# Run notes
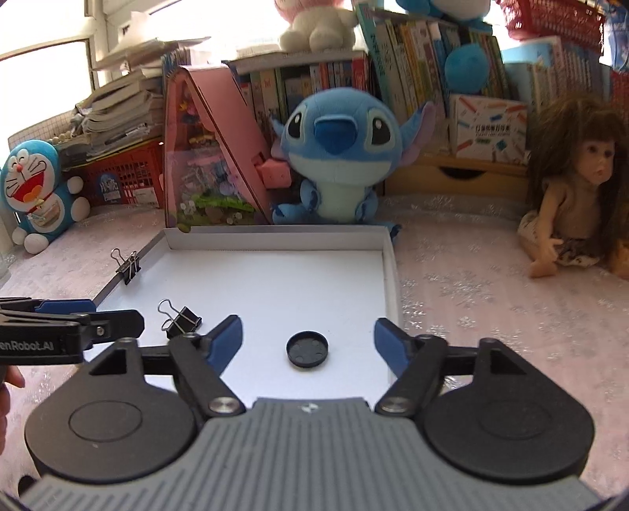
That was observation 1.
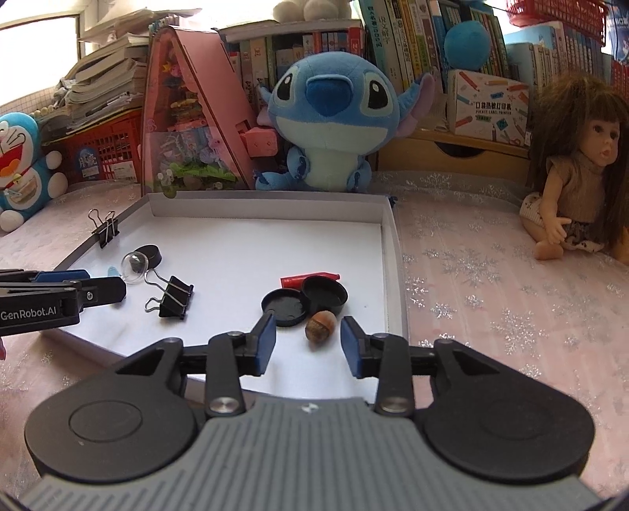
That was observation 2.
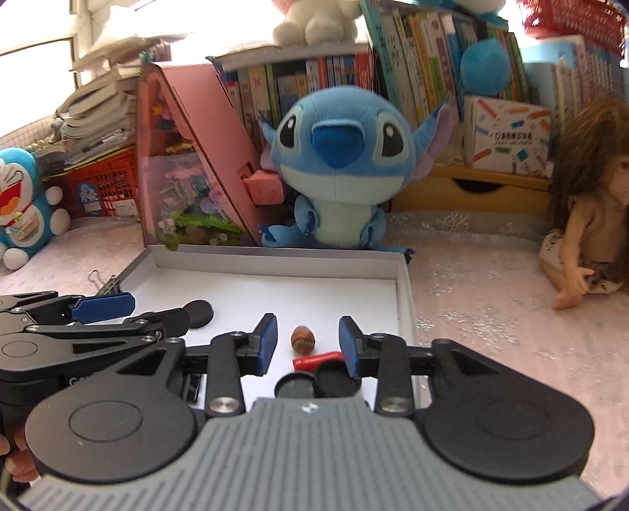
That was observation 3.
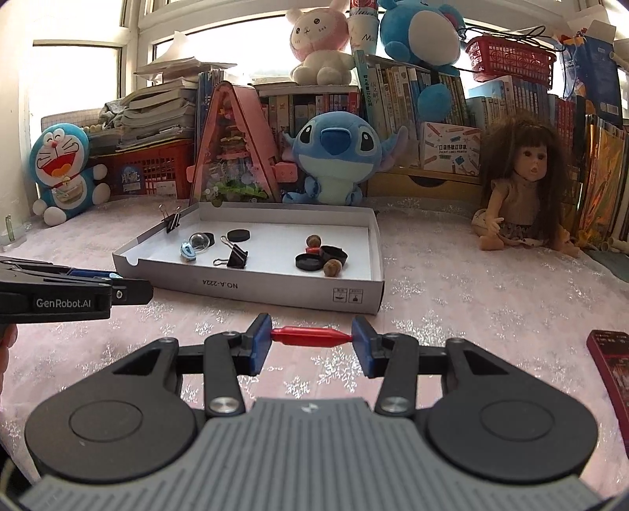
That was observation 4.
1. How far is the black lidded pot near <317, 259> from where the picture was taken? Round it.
~0.35 m
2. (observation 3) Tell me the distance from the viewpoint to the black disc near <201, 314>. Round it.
~0.26 m
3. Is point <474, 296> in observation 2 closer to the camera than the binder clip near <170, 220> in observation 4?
yes
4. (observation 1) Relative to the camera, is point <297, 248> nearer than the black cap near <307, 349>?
no
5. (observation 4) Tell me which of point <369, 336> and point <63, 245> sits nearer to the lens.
point <369, 336>
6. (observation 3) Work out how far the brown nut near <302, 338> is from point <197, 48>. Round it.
~0.49 m
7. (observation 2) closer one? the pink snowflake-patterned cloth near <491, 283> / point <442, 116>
the pink snowflake-patterned cloth near <491, 283>
